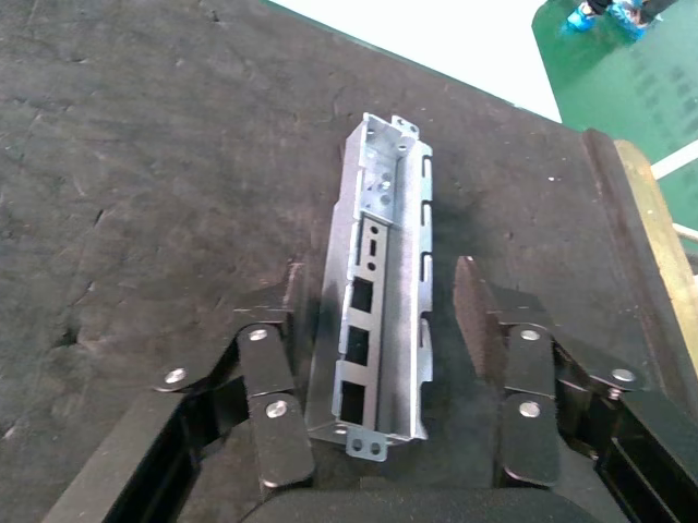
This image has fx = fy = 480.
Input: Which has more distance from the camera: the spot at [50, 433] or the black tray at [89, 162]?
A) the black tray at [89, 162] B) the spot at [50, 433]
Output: A
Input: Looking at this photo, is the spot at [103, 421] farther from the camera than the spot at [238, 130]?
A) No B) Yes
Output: A
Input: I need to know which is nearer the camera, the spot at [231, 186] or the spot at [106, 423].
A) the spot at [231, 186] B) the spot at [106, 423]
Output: B
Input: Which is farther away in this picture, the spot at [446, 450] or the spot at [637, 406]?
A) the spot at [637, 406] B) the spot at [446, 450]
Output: B
